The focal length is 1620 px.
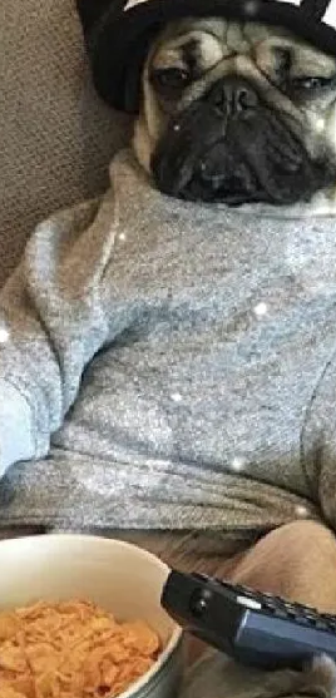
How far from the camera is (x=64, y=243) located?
3.98 feet

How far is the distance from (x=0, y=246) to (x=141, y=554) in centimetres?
40

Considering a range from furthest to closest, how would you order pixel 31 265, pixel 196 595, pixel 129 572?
1. pixel 31 265
2. pixel 129 572
3. pixel 196 595

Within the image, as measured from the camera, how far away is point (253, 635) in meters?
0.79

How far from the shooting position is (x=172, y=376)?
44.0 inches

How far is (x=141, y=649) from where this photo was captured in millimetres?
931

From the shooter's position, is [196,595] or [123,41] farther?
[123,41]

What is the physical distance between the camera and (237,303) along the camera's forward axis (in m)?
1.10

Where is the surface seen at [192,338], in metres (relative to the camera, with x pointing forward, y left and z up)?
(1.12, -0.02, 0.01)

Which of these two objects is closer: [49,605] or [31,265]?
[49,605]

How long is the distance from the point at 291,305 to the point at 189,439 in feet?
0.38

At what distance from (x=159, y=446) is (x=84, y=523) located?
0.07 metres

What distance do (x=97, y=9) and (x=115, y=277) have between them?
0.22 metres

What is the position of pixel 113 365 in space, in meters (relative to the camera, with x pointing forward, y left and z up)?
(1.15, 0.04, -0.01)

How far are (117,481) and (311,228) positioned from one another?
218 mm

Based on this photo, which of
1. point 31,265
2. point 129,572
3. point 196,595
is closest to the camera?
point 196,595

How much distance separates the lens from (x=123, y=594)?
99cm

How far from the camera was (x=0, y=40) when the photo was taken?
130 centimetres

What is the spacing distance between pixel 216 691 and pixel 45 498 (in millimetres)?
328

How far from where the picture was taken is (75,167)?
50.2 inches

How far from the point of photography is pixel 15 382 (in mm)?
1118

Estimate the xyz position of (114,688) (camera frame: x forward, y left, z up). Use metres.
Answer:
(0.91, 0.03, -0.19)
